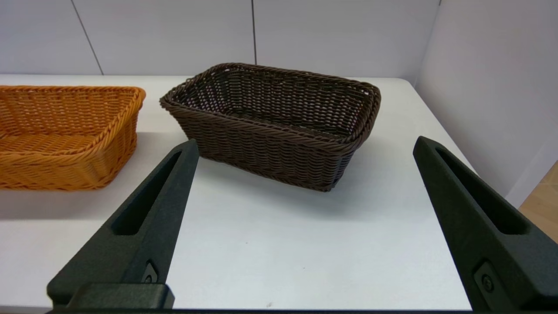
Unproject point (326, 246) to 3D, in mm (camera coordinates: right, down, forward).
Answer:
(53, 99, 316)

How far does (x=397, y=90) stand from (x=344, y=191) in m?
0.344

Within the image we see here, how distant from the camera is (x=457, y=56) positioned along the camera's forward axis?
0.500 meters

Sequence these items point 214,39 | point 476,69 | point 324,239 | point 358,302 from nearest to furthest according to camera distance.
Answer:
point 358,302 → point 324,239 → point 476,69 → point 214,39

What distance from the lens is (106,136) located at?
36.0cm

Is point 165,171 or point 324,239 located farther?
point 324,239

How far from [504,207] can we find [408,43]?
630 mm

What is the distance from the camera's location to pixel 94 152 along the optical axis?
1.109 feet

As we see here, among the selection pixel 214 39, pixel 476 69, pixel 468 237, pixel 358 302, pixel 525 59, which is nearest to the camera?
pixel 468 237

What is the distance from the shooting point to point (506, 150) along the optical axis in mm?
383

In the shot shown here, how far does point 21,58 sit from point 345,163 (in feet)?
2.765

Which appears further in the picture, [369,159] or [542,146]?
[369,159]

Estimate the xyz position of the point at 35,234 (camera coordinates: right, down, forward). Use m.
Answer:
(-0.293, 0.091, 0.336)

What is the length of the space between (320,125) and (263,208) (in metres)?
0.195

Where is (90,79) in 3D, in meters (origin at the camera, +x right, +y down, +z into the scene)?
(-0.473, -0.199, 0.696)

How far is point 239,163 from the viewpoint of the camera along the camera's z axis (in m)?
0.412

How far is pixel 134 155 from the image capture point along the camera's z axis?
17.80 inches

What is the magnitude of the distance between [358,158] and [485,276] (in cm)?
36.0

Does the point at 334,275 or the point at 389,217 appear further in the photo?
the point at 389,217

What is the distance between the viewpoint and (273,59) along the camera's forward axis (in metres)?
0.659

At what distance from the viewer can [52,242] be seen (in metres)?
0.326

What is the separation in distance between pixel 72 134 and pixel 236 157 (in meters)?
0.308

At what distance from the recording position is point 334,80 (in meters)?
0.448
